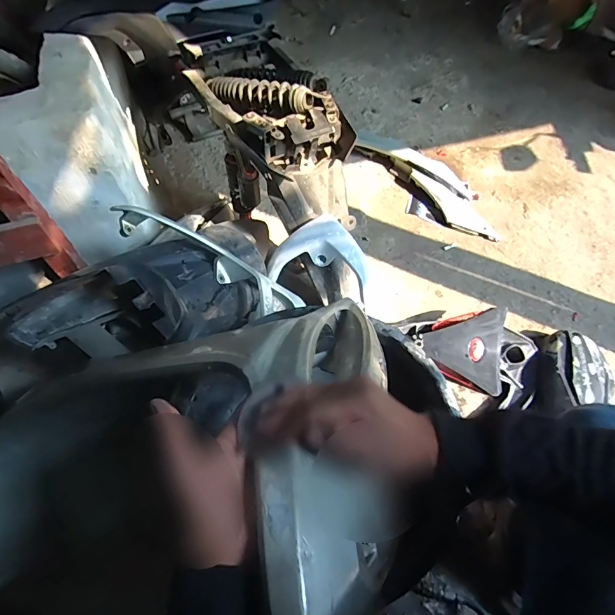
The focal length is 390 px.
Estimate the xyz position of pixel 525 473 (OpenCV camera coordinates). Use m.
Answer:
(0.178, 0.135, 0.320)

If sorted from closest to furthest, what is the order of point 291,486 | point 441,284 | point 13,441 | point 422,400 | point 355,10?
point 291,486
point 13,441
point 422,400
point 441,284
point 355,10

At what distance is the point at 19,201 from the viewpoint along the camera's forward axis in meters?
0.734

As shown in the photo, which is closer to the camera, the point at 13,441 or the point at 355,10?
the point at 13,441

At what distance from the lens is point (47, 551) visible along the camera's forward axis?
553mm

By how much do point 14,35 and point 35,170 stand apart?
35.20 inches

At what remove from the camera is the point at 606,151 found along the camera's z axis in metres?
1.314

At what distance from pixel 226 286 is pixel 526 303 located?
78.4 centimetres

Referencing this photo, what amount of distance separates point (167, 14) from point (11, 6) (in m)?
0.790

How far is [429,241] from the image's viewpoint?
116.7 centimetres

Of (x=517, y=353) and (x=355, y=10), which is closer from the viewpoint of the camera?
(x=517, y=353)

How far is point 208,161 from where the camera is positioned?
4.254 ft

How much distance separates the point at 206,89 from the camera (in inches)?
33.46

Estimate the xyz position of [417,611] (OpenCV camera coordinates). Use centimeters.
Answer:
(19.9, 55.2, 71.2)

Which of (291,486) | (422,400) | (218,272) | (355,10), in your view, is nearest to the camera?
(291,486)

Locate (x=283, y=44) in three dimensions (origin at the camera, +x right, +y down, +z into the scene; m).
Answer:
(-0.096, -1.056, 1.576)

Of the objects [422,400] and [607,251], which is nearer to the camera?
[422,400]

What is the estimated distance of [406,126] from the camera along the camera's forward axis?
54.10 inches

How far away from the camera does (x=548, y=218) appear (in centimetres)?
118.4

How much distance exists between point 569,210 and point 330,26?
1.288 metres

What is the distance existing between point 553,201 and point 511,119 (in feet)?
1.473

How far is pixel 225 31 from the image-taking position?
2.909 feet

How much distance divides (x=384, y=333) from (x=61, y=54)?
823mm
